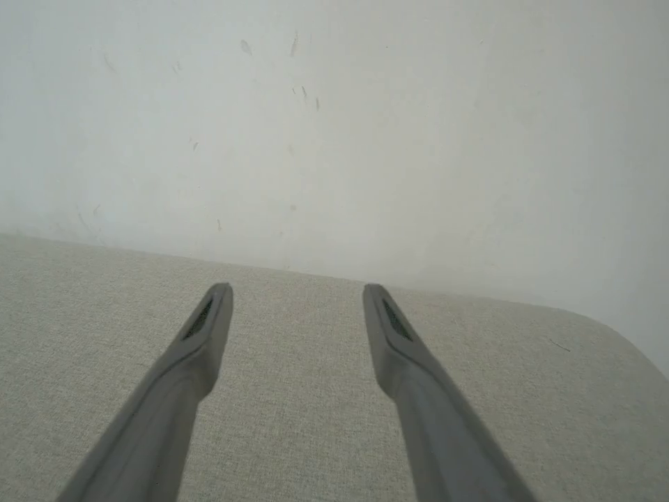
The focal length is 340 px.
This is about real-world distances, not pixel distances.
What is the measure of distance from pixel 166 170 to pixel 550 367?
547 mm

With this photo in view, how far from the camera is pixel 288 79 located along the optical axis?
1.426 feet

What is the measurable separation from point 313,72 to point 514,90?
0.242 m

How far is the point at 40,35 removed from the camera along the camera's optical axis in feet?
1.386

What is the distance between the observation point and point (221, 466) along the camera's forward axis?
20.6 cm

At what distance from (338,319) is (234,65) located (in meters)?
0.346

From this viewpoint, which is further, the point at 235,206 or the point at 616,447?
the point at 235,206

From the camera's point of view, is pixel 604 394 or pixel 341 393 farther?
pixel 604 394

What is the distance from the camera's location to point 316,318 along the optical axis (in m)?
0.351

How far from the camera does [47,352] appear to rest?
257 millimetres

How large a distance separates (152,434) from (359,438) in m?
0.209

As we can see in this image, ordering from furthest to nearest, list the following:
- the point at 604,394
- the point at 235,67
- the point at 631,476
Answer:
the point at 235,67 → the point at 604,394 → the point at 631,476

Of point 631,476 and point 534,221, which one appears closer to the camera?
point 631,476

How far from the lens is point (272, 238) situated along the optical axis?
0.552 metres

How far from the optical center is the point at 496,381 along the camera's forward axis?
1.022ft

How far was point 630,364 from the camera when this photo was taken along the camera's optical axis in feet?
1.231

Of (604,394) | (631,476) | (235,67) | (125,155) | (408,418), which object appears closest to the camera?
(408,418)

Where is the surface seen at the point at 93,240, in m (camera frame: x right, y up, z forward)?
(-0.442, 0.020, 0.585)

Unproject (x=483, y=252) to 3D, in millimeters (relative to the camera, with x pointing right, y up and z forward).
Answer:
(219, -2, 535)

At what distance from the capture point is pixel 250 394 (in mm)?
254

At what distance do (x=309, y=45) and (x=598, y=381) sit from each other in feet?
1.542

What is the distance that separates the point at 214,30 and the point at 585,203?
534 mm

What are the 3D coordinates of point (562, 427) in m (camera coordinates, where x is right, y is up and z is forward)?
(0.176, -0.137, 0.280)
